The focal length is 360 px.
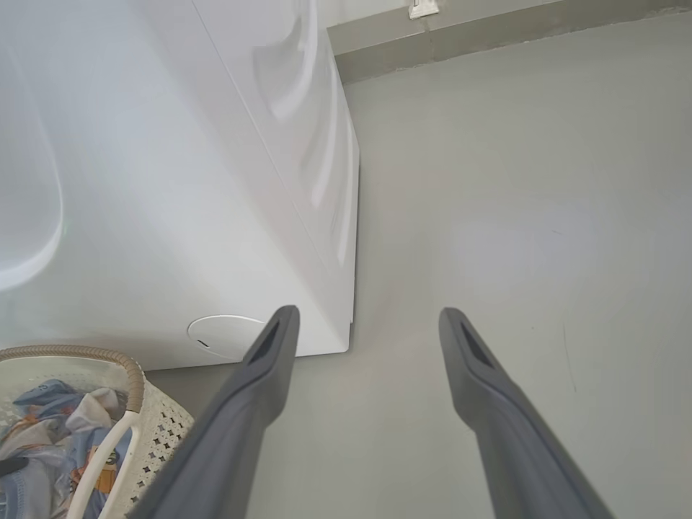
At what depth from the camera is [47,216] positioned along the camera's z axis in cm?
25.6

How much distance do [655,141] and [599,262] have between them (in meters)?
0.24

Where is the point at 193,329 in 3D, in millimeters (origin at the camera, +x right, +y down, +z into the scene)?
(-149, 69, 353)

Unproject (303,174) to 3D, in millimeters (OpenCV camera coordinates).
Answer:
(-37, -73, 309)

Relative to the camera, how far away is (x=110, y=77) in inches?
6.57

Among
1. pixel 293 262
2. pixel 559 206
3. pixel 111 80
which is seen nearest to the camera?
pixel 111 80

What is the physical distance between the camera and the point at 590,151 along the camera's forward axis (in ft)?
1.61

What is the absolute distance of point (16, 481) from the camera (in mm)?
327

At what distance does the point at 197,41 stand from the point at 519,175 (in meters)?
0.46

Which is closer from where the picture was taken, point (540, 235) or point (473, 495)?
point (473, 495)

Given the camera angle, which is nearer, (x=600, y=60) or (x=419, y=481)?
(x=419, y=481)

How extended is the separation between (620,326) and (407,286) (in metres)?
0.22

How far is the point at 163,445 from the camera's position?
1.040 feet

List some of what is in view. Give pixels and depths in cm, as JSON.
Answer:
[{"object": "washing machine", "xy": [148, 217], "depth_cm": 23.6}]

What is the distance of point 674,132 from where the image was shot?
46.5 cm

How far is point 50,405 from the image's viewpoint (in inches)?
15.42

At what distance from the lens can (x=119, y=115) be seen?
0.18 metres

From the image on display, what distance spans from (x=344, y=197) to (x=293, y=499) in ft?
1.09
